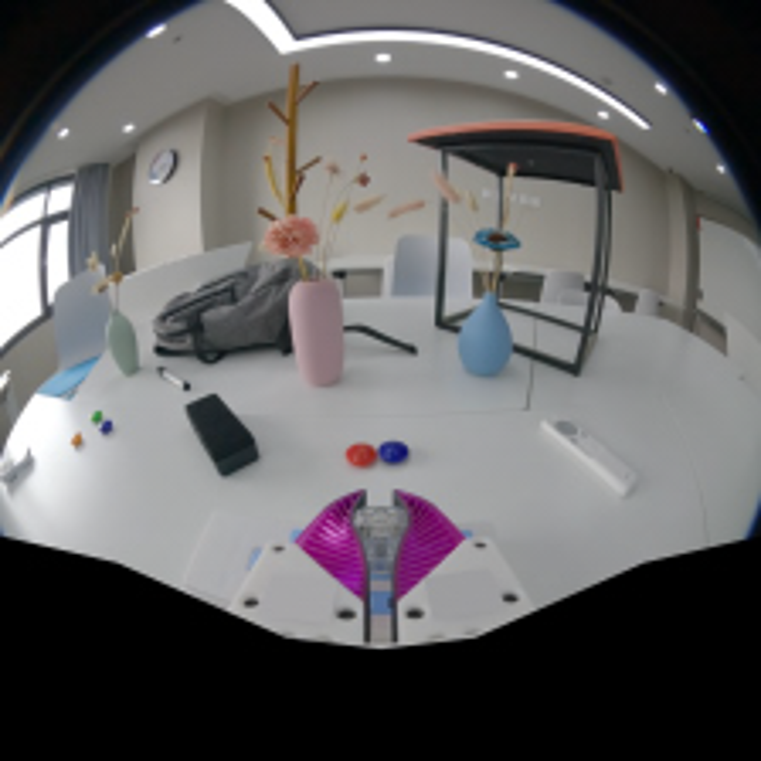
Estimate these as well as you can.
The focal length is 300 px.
Moving the dark bag near (246, 307) toward the black-framed stand near (569, 161): up or down, as seen in the picture?
A: down
B: up
Answer: B
Is the pink bottle near (314, 307) narrow enough to fit in the gripper, which opens to 30 millimeters?
A: No
B: Yes
Answer: A
Assuming the camera doesn't move, which way should the black-framed stand near (569, 161) be pushed sideways so it sits in the horizontal centre of the image?
A: right
B: left
Answer: B
